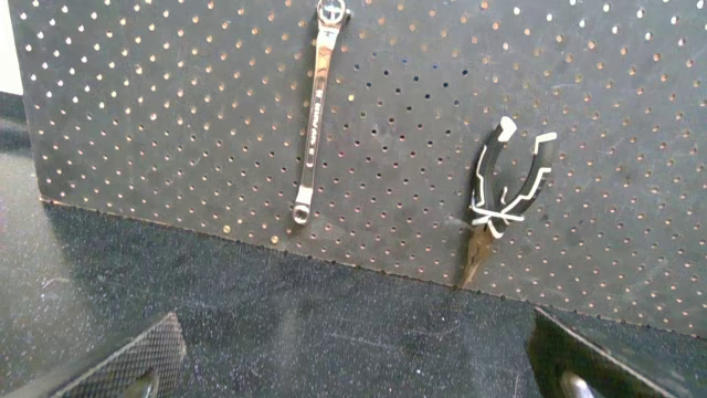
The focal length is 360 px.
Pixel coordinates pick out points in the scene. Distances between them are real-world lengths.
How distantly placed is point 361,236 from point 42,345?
26.6cm

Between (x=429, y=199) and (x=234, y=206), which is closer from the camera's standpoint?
(x=429, y=199)

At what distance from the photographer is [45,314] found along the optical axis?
0.884 feet

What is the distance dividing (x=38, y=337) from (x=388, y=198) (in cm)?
29.5

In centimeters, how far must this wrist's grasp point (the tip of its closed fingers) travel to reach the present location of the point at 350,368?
19.9

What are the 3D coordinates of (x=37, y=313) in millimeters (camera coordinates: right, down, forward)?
(-233, 86, 268)

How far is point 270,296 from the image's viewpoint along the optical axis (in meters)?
0.325

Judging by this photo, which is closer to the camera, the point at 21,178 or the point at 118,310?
the point at 118,310

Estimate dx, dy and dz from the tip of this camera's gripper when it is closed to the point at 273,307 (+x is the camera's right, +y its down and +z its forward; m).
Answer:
(-0.064, 0.059, 0.217)

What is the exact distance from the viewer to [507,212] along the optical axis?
0.314m

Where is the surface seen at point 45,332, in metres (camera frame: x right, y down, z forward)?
(-0.217, 0.096, 0.257)

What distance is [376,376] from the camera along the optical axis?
10.65 inches

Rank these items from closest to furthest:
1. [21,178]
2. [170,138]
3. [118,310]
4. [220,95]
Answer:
[118,310] → [220,95] → [170,138] → [21,178]

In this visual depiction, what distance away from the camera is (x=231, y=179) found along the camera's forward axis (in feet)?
1.180

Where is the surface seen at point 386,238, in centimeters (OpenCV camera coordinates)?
(4.1, 3.9, 36.6)

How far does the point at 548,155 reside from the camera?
0.284 metres

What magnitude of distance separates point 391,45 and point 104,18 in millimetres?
253

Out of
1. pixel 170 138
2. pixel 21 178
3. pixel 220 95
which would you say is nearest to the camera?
pixel 220 95

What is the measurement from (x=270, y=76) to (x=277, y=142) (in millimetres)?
59

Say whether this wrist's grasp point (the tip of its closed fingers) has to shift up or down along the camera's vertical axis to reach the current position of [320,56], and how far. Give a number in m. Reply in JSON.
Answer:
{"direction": "up", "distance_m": 0.153}

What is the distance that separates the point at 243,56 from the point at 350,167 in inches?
5.38

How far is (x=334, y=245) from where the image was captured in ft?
1.235

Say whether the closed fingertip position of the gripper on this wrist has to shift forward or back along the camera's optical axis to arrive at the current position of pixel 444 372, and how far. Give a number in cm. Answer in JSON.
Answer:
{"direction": "forward", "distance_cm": 18.7}

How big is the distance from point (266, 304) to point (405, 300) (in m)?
0.133

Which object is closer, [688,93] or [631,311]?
[688,93]

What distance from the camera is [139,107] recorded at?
1.117ft

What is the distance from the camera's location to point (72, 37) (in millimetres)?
322
